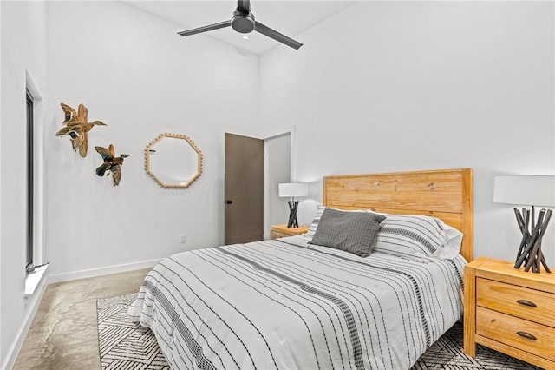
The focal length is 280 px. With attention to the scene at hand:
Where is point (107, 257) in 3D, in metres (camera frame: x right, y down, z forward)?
(-2.16, 0.92, 3.56)

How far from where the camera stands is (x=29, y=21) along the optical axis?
2391mm

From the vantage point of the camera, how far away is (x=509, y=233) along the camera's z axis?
2.20m

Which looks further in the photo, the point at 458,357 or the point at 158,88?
the point at 158,88

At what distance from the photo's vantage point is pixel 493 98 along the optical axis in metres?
2.30

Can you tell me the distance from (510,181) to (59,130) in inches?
168

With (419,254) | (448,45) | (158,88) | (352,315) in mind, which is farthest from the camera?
(158,88)

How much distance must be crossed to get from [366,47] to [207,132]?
2560mm

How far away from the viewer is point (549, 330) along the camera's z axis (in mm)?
1608

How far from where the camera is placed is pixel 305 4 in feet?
11.7

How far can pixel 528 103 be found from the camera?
2135 mm

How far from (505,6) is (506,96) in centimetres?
73

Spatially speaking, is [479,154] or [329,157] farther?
[329,157]

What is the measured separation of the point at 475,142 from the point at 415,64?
3.27 feet

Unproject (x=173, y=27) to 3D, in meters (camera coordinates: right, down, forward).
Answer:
(-1.52, -2.30, 4.11)

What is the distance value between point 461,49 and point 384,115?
0.86 meters

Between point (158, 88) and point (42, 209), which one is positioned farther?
point (158, 88)

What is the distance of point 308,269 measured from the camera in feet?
5.98

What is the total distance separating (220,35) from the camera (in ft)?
14.5

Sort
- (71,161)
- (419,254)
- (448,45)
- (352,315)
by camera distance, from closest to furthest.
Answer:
(352,315) → (419,254) → (448,45) → (71,161)

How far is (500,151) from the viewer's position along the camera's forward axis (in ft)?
7.39

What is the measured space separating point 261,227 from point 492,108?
139 inches

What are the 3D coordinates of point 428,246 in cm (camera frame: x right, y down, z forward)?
(118, 48, 220)
